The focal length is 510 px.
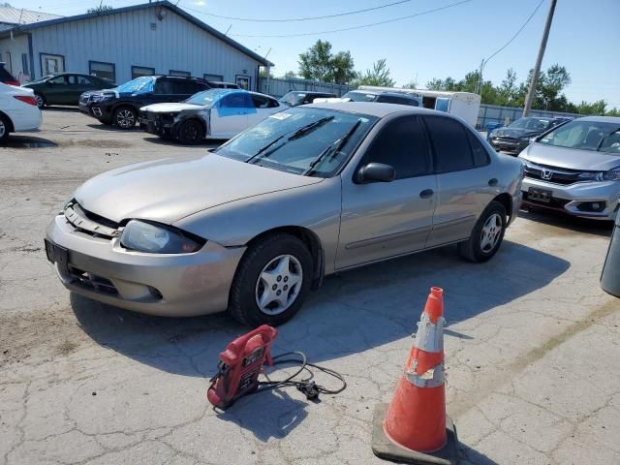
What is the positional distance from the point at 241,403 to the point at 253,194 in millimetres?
1430

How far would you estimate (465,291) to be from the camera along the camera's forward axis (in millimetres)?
4801

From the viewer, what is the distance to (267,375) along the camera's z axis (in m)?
3.10

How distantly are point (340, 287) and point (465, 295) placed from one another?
1168 mm

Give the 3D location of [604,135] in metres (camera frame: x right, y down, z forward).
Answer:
(4.82, -1.59, 8.27)

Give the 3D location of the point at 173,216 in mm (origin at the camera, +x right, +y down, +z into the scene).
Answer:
(-872, -102, 3236)

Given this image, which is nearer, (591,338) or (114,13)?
(591,338)

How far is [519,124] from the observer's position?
16.6 metres

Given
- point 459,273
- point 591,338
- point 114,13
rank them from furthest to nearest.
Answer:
point 114,13 → point 459,273 → point 591,338

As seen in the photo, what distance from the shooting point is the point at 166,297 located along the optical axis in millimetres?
3203

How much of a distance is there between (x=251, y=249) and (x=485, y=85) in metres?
75.6

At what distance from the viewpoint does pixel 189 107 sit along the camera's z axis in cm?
1335

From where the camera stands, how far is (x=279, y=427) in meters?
2.64

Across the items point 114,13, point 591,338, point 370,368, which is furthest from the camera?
point 114,13

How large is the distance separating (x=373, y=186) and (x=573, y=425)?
85.8 inches

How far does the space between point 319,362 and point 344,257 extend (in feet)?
3.42

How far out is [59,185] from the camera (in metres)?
7.52

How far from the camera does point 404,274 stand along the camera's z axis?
5.10m

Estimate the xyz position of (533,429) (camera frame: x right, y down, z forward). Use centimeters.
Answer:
(124, 109, 280)

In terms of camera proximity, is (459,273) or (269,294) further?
(459,273)

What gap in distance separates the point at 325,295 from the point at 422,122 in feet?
6.20

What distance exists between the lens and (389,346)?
3.60 meters
